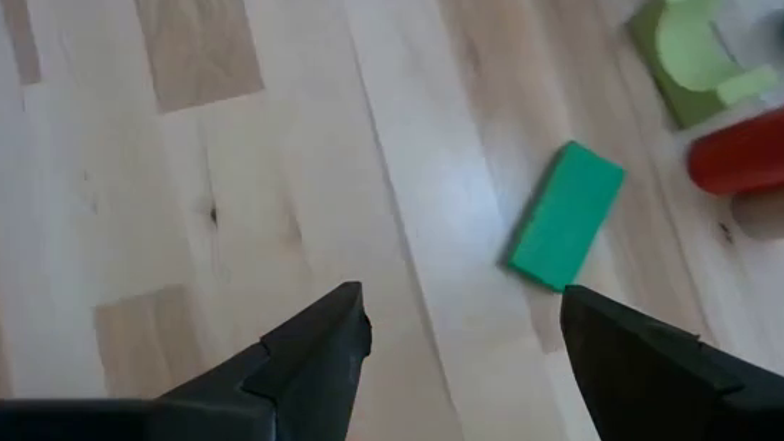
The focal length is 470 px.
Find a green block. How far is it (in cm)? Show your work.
Location: (567, 212)
Edges: (533, 280), (596, 154)
Span in the image = sqrt((596 - 533)**2 + (280 - 154)**2) = 141 px
Actual span ~ 6.1 cm
Distance from the camera = focal length * actual span / span in the image = 470 * 6.1 / 141 = 20.3 cm
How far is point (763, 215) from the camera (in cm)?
20.3
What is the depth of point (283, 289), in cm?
19.6
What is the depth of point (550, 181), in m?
0.198
